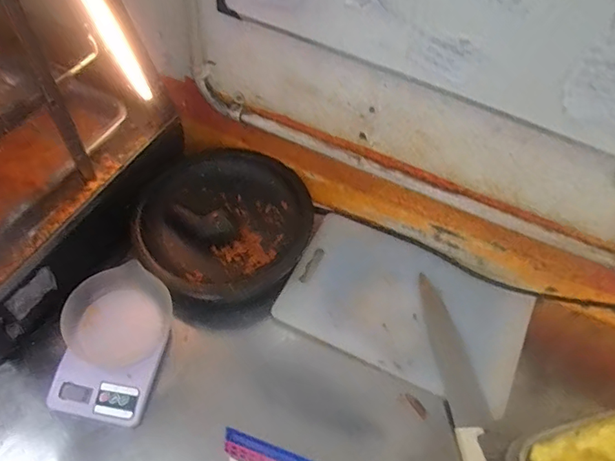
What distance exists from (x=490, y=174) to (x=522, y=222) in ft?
0.289

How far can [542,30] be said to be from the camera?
52.9 cm

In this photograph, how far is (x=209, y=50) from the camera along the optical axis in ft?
2.546

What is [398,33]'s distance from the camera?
0.601m

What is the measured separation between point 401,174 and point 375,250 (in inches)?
6.12

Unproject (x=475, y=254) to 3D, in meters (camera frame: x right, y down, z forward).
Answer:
(0.267, 0.042, 0.818)

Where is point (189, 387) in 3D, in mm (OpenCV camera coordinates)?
(-185, 247, 719)

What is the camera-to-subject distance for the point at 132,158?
801 millimetres

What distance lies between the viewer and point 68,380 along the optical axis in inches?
25.32

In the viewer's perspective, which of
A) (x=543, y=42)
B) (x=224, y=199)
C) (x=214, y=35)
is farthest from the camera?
(x=224, y=199)

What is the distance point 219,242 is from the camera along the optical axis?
0.787m

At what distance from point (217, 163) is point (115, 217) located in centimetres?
20.7

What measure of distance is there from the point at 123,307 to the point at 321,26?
1.567 ft

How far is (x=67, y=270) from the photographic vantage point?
823mm

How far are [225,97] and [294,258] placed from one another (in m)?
0.311

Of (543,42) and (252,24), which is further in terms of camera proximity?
(252,24)

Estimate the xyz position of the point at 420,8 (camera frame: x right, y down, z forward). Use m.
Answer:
(0.120, -0.242, 0.571)

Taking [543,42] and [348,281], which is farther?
[348,281]

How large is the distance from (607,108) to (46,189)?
2.336 ft

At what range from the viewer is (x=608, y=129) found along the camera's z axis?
21.94 inches

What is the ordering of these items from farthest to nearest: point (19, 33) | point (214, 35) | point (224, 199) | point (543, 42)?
point (224, 199) → point (214, 35) → point (19, 33) → point (543, 42)

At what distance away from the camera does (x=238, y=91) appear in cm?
82.4
